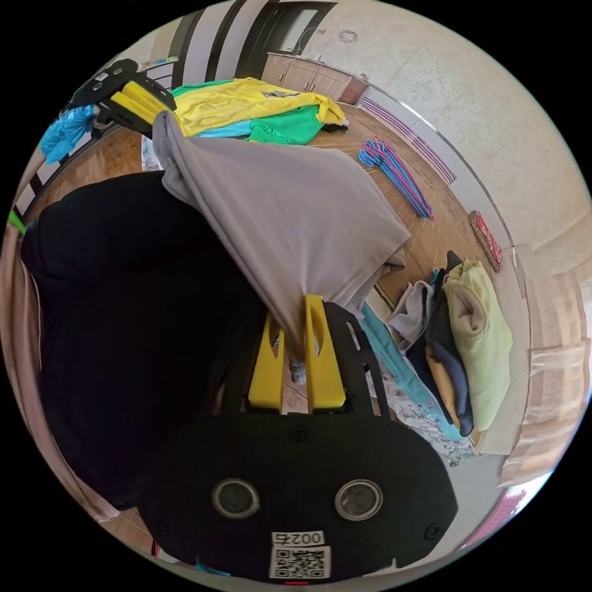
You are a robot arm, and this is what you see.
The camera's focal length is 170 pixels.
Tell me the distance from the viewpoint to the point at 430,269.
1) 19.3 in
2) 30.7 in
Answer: 1
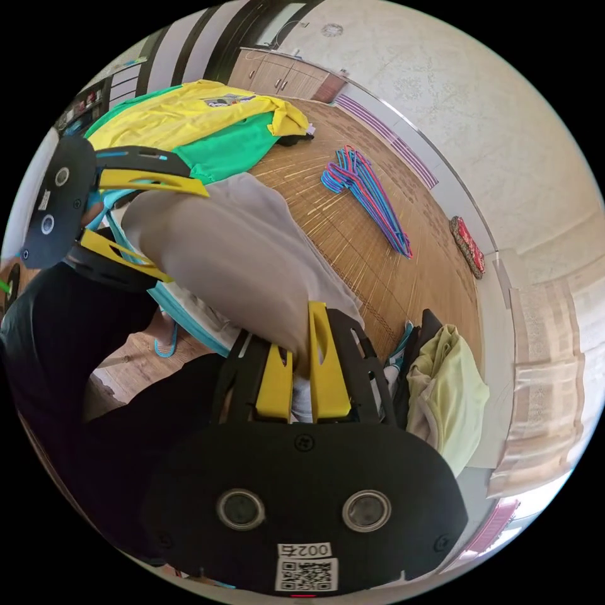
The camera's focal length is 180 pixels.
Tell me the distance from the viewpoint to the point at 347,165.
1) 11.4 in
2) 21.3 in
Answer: 2
